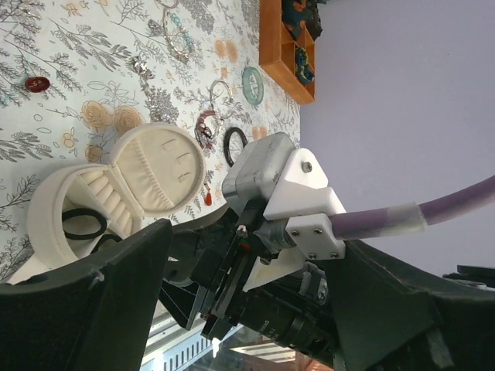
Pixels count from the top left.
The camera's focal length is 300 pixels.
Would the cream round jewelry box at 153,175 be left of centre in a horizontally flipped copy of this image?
No.
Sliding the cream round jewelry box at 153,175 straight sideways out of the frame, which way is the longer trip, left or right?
Right.
